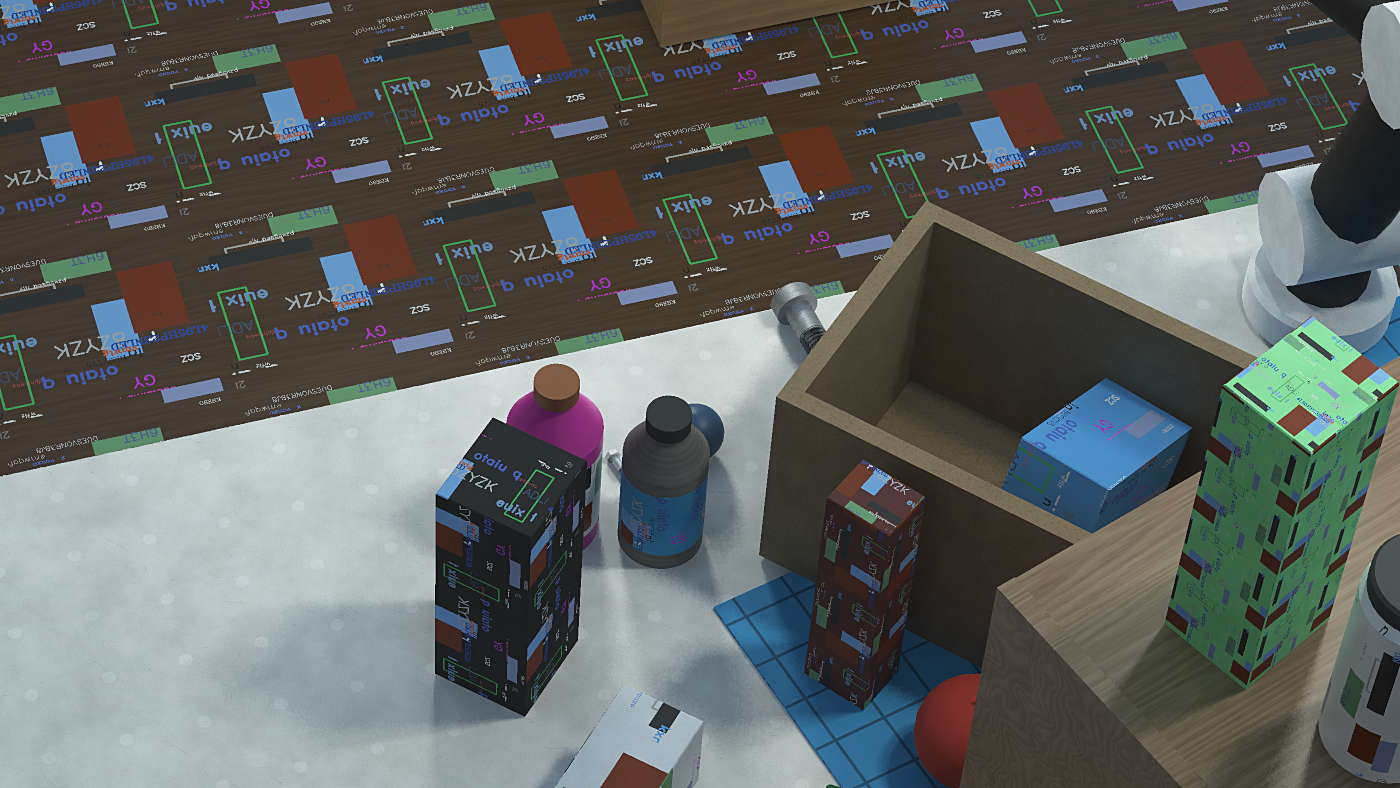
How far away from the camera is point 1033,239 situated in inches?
147.51

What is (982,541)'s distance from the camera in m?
2.58

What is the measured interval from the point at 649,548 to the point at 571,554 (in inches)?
5.16

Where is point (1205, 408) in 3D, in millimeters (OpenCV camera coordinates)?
(333, 10, 2672)

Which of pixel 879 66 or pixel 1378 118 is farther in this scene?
pixel 879 66

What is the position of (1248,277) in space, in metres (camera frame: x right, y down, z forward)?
(0.387, -0.082, 2.859)

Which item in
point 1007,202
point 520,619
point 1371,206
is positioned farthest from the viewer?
point 1007,202

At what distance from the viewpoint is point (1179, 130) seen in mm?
3843

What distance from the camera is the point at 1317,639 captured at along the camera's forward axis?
7.466 feet

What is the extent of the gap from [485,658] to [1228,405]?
66.1 centimetres

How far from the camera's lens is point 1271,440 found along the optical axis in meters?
2.10

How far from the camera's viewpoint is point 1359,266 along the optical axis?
2794 mm

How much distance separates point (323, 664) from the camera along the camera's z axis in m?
2.65

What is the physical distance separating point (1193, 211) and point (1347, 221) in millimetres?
1034

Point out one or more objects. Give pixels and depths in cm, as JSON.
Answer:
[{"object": "bolt", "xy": [799, 313], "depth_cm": 282.7}]

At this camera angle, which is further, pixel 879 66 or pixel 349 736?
pixel 879 66

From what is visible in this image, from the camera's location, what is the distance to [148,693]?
262.8 centimetres

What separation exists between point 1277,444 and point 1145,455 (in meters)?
0.53
